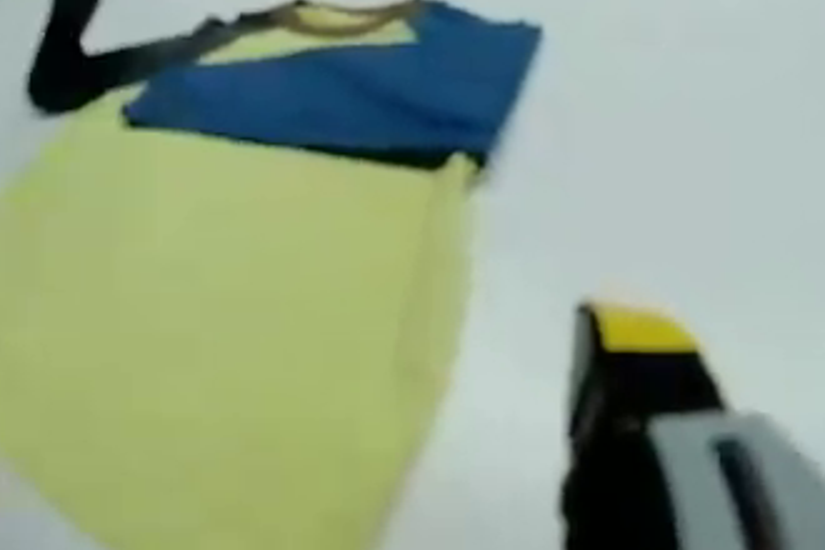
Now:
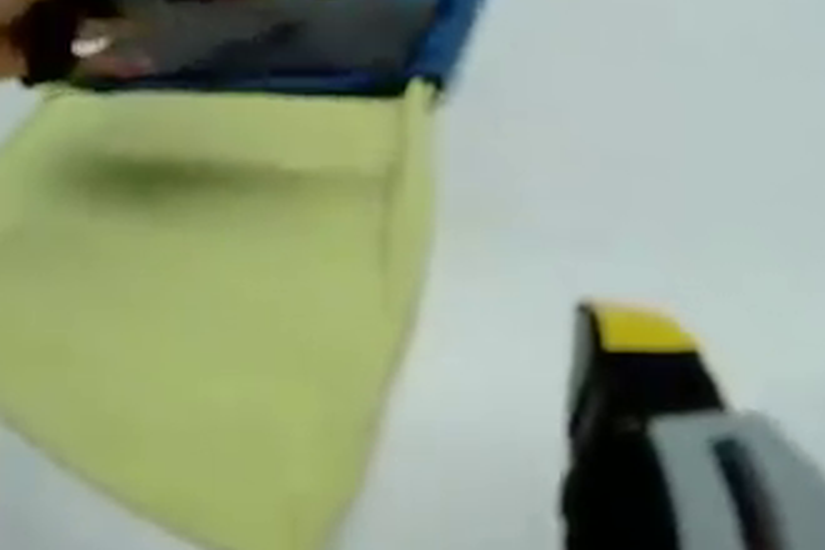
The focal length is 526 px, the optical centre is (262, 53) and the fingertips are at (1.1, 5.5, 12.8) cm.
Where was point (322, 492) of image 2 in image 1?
out of view
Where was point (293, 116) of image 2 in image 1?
[327, 176]
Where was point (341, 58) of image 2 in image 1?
[380, 118]
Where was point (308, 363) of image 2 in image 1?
[324, 439]
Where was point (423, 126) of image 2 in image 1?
[462, 203]
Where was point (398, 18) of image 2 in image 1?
[443, 79]
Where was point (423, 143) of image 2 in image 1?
[461, 222]
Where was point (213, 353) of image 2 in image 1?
[225, 419]
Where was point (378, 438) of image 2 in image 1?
[395, 517]
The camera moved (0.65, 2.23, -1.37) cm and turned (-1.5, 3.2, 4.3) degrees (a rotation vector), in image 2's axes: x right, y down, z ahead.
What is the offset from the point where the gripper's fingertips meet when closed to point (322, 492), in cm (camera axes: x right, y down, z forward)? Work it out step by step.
Same point in image 1: out of view, so can't triangulate
Depth ~ 13.1 cm
Right of the camera ~ 2.0 cm
Down from the camera ~ 14.8 cm
Offset = (right, down, depth) - fingertips = (2.0, 14.8, 13.1) - (1.1, 5.5, 12.8) = (0.9, 9.3, 0.3) cm
If I closed now, would that point be between the fingertips? no
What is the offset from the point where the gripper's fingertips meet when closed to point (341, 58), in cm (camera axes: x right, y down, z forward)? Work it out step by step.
Same point in image 1: (380, 118)
Lens distortion: small
Without the rotation = (380, 118) rotated by (1.5, -3.2, -4.3) degrees = (353, 96)
Disparity in y = 96 - 58 = 38 px
Pixels from centre = 96 - 53 = 43 px
Depth = (focal length * move down - pixels from centre * move ahead) / disparity = (526 * 2.23 - 43 * (-1.37)) / 38 = (1172.98 - (-58.91)) / 38 = 1231.89 / 38 = 32.4 cm
Right of the camera = (x - centre x) * depth / focal length = (341 - 262) * 32.4 / 526 = 4.9 cm
Down from the camera = (y - centre y) * depth / focal length = (58 - 53) * 32.4 / 526 = 0.3 cm
Offset = (right, down, depth) - fingertips = (4.9, 0.3, 32.4) - (1.1, 5.5, 12.8) = (3.8, -5.2, 19.6) cm
If I closed now, would that point be between the fingertips? no
